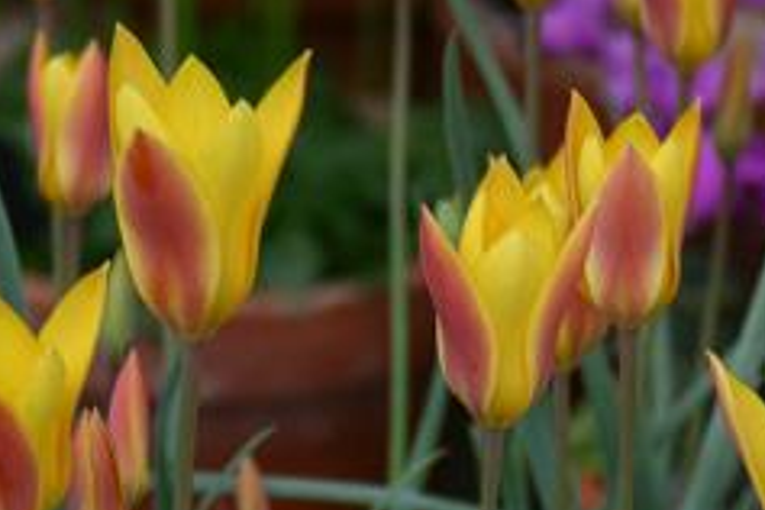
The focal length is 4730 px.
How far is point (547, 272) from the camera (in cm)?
87.1
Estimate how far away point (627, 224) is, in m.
0.889
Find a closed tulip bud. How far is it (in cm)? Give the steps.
Location: (195, 182)
Endpoints: (192, 56), (198, 337)
Span in pixels = sqrt((198 - 192)^2 + (337 - 56)^2) = 281 px
Real span ≈ 5.2 cm
Depth = focal length * real span / span in pixels = 4730 * 5.2 / 281 = 87.5 cm
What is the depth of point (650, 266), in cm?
89.4
